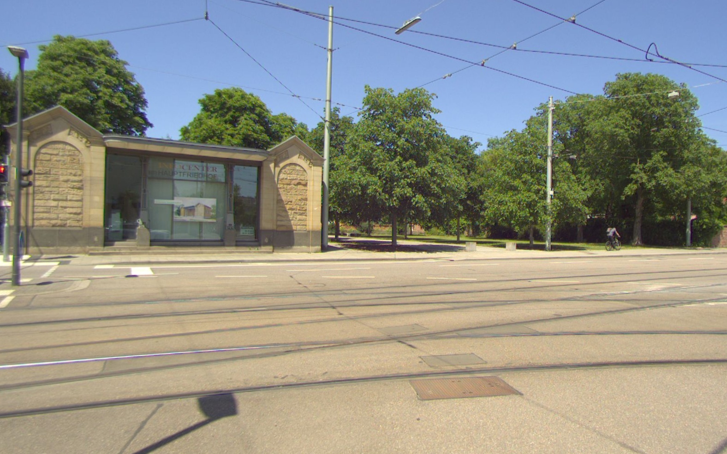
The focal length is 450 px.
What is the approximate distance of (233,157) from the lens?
21.0 meters

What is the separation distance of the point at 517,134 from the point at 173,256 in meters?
23.9

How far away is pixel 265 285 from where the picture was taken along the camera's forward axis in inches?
418

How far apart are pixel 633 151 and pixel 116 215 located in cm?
3672

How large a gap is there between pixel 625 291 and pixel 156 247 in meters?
17.1

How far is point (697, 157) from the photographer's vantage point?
37333mm

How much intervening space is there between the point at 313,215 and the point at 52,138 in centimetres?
1071

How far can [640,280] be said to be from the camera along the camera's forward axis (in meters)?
12.5

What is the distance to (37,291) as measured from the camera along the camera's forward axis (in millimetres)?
8937

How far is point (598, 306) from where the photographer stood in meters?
8.30

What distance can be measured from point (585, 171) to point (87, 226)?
123 feet

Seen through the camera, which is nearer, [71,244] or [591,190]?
[71,244]

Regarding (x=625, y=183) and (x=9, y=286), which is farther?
(x=625, y=183)

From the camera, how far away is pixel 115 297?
8745 mm

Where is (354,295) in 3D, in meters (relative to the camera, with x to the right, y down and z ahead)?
(-0.18, 1.35, 9.31)

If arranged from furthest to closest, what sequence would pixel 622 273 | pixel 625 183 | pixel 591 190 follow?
pixel 591 190 → pixel 625 183 → pixel 622 273

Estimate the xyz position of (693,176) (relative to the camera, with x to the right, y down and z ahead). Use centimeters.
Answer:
(2519, -373, 3303)

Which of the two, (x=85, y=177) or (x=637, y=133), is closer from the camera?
(x=85, y=177)

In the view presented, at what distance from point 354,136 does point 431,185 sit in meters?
5.46

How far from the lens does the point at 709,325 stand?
667cm

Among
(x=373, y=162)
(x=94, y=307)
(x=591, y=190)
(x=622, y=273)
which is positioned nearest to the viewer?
(x=94, y=307)

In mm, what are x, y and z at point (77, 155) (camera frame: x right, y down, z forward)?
(-10939, -2640, 18225)

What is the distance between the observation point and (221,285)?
10.3 meters
